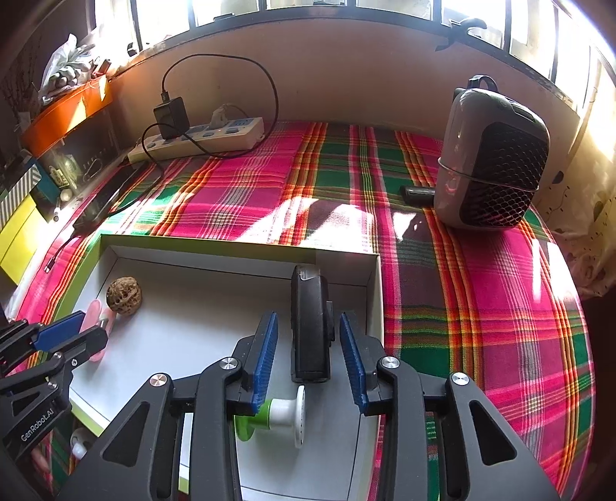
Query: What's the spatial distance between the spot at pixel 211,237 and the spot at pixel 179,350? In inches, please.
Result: That's roughly 4.0 inches.
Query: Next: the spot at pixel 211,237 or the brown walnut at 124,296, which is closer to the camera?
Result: The brown walnut at 124,296, by the look of it.
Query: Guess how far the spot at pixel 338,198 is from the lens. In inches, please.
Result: It's roughly 8.8 inches from the lens.
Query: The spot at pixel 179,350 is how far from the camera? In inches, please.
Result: Roughly 5.3 inches.
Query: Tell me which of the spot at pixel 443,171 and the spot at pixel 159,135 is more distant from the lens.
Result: Farther: the spot at pixel 159,135
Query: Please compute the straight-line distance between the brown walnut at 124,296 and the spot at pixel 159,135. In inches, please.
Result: I get 14.3 inches.
